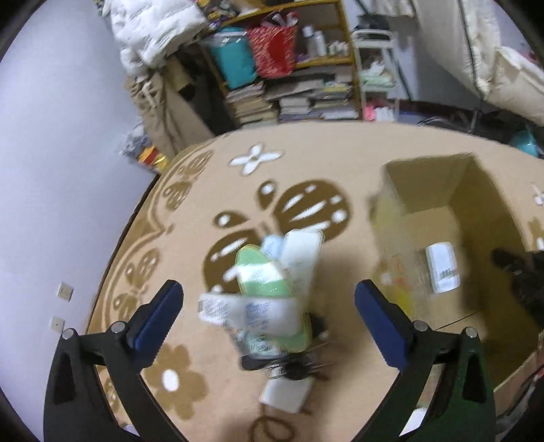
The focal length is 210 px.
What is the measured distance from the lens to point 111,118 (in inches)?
33.85

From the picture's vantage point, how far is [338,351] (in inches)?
7.97

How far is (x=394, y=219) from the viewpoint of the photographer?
17.9 cm

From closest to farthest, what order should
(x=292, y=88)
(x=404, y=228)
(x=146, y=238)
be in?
1. (x=404, y=228)
2. (x=146, y=238)
3. (x=292, y=88)

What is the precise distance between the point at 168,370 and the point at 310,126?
549mm

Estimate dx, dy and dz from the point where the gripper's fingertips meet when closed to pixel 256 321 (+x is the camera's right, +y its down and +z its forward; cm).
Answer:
(-1.3, 6.9, 7.2)

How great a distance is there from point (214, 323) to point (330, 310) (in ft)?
0.515

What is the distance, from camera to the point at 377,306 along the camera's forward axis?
80mm

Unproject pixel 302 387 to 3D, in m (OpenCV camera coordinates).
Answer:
(0.037, 0.180, 0.174)

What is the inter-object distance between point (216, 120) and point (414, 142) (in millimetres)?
1183

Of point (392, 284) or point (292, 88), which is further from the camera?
point (292, 88)

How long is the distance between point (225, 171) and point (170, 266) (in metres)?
0.222

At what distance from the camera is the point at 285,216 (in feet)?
1.054

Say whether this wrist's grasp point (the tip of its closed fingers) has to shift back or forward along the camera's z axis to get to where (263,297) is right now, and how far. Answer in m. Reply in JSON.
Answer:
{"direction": "forward", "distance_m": 0.091}

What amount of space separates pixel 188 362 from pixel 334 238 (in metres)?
0.272

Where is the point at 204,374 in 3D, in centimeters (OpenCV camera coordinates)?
(-8.8, 20.6, 22.1)

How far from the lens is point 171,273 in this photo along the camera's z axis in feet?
1.065

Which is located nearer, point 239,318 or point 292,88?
point 239,318

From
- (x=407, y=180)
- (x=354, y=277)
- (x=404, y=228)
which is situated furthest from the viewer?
(x=354, y=277)

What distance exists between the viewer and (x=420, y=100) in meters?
0.928

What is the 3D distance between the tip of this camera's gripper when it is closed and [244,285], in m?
0.130

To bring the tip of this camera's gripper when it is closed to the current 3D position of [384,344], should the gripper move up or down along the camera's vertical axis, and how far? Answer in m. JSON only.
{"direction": "down", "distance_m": 0.017}

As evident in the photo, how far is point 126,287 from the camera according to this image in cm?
35.1

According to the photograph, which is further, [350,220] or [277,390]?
[350,220]

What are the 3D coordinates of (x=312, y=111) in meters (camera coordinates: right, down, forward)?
(0.235, -0.604, 1.010)

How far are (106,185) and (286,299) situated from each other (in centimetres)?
121.7

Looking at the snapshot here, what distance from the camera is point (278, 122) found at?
108.2cm
